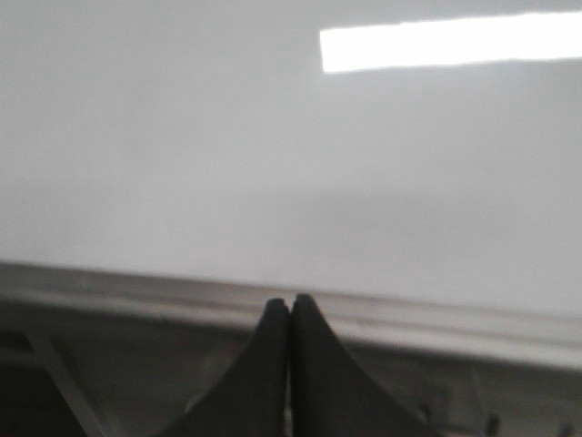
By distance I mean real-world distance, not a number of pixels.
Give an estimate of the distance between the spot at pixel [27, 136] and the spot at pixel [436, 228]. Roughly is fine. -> 21 centimeters
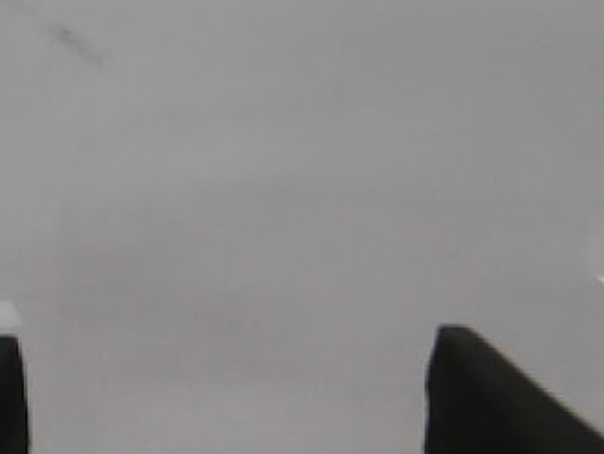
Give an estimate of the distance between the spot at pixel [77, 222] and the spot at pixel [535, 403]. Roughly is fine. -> 18 centimeters
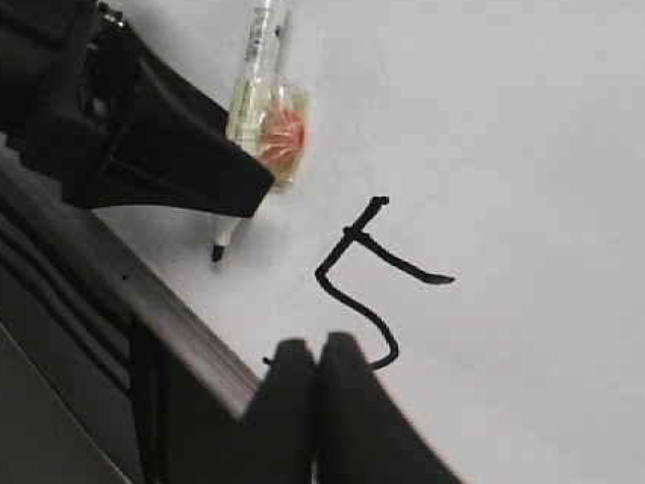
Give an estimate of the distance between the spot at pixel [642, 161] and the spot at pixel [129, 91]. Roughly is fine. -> 18 centimeters
